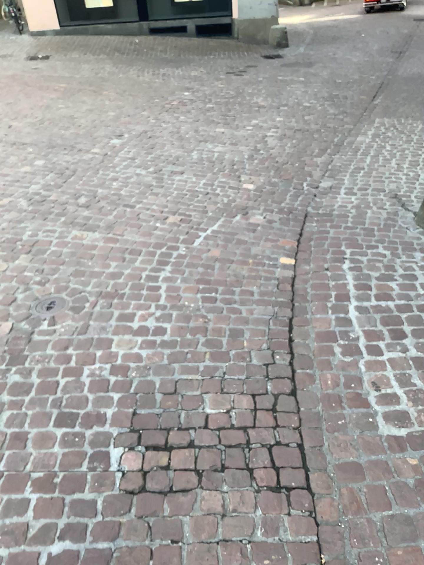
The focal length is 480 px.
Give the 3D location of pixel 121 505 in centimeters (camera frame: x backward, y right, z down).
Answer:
(-159, -30, 77)

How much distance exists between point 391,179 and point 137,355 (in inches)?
119

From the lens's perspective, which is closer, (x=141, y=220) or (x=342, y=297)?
(x=342, y=297)

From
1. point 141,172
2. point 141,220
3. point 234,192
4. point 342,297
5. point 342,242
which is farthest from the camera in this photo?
point 141,172

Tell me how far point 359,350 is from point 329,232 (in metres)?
1.34

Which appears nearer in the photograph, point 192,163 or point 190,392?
point 190,392

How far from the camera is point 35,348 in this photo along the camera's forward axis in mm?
2312

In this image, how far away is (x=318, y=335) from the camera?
237 centimetres

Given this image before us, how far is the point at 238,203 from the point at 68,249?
1.43 m

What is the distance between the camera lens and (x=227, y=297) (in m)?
2.68

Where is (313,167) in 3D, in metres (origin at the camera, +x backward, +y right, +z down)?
(-4.59, 0.99, -1.05)

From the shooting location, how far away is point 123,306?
103 inches

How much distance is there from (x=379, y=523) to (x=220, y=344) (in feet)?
3.45

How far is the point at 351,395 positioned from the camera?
6.57ft

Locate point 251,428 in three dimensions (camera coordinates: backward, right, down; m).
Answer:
(-1.88, 0.16, 0.60)

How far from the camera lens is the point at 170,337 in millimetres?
2379

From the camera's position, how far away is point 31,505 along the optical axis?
1.60m

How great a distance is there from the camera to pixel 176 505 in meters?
1.59

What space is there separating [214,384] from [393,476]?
79 cm

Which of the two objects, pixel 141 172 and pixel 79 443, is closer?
pixel 79 443

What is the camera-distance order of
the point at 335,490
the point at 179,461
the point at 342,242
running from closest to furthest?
the point at 335,490
the point at 179,461
the point at 342,242

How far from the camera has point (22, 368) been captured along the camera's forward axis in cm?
219

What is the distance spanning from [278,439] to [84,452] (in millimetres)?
737
